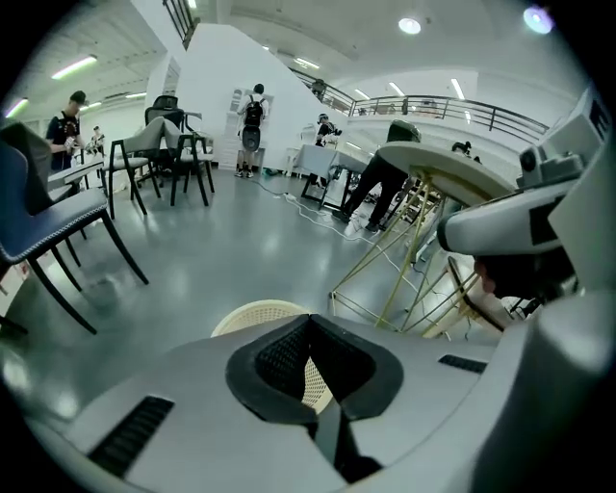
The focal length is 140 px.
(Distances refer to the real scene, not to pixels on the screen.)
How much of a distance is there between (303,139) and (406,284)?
4.677m

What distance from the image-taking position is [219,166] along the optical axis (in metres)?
2.901

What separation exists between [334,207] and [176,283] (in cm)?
218.3

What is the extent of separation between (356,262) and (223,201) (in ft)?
4.928

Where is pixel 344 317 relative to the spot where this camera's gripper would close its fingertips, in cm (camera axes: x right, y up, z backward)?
(17.7, -32.5, -58.1)

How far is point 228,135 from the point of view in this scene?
102.65 inches

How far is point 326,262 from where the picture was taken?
1.052 m

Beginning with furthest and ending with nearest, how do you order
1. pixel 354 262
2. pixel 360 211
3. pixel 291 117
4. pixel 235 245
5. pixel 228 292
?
pixel 291 117 > pixel 360 211 > pixel 354 262 > pixel 235 245 > pixel 228 292

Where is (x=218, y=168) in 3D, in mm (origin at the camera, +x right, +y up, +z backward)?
(-2115, 1759, -2905)

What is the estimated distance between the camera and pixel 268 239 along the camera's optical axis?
110.3 centimetres

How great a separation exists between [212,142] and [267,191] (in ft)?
8.034

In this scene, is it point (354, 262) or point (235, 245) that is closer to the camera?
point (235, 245)

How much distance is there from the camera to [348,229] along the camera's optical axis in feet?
5.664

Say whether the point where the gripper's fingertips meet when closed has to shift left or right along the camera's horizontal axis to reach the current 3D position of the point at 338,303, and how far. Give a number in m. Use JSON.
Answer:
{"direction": "right", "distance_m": 0.158}

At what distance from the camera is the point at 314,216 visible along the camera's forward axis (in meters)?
1.773

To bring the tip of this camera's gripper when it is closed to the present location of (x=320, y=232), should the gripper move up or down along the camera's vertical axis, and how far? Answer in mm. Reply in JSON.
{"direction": "up", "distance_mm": 163}

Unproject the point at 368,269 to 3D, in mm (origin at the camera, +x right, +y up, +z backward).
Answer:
(482, -205, -1112)

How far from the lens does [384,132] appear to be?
14.224 feet

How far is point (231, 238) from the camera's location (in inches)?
38.92

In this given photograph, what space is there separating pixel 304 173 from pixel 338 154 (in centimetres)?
324.7

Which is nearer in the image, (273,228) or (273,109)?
(273,228)

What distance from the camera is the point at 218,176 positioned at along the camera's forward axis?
2314 mm

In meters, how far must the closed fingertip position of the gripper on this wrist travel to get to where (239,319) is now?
0.319

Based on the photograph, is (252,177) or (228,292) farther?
(252,177)

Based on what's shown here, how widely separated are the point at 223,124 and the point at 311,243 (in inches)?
150.23

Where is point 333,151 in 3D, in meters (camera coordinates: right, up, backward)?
(0.288, 1.039, -1.479)

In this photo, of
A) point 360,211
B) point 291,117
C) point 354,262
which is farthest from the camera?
point 291,117
